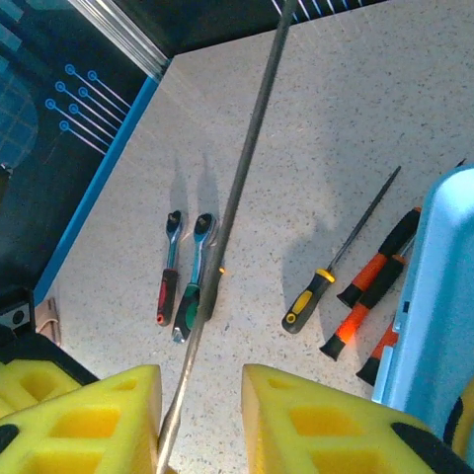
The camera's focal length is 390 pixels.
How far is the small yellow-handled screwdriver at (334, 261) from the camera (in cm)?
33.7
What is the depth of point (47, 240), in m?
0.732
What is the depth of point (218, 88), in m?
0.582
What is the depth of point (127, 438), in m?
0.059
